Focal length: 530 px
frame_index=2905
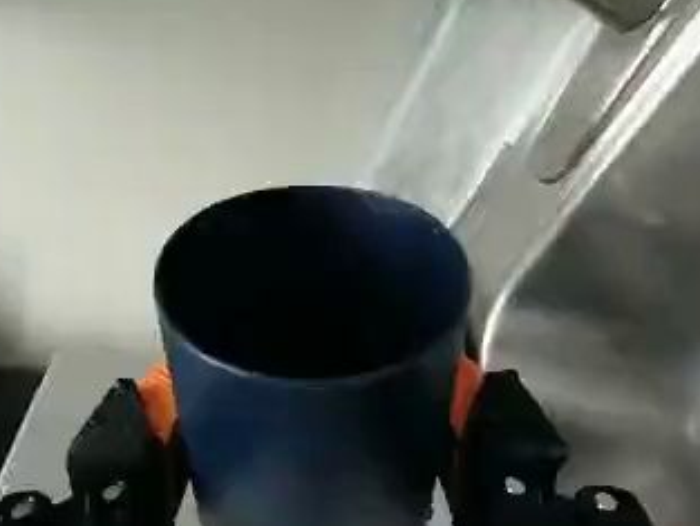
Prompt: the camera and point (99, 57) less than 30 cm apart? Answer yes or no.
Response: No.

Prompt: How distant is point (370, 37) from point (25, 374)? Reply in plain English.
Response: About 46.6 cm apart.

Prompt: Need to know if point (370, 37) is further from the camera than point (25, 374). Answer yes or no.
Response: No.

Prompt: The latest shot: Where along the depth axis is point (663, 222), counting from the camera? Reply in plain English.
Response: Close to 36.1 cm.

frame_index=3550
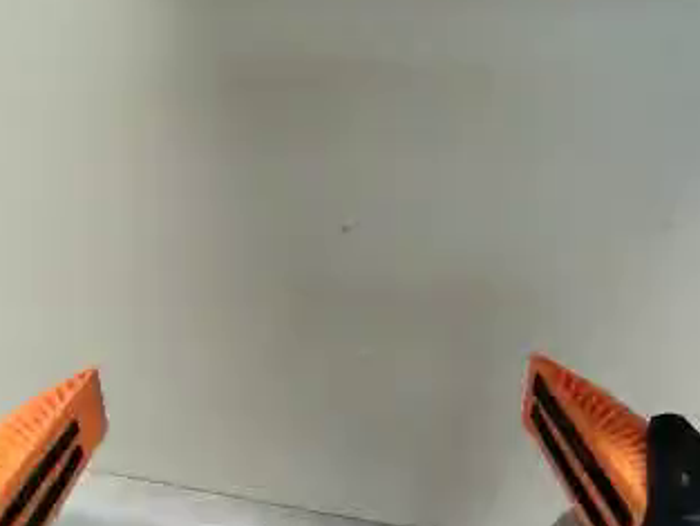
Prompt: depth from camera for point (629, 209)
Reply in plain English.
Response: Point (629, 209) sits about 24.5 cm away.

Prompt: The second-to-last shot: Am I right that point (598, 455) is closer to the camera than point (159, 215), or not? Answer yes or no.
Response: Yes.

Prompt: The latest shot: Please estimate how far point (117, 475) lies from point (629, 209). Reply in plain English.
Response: 35.5 cm or so.

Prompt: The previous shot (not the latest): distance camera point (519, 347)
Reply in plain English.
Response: I'd say 41.1 cm.

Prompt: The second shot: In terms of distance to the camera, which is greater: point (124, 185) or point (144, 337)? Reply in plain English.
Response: It would be point (144, 337).

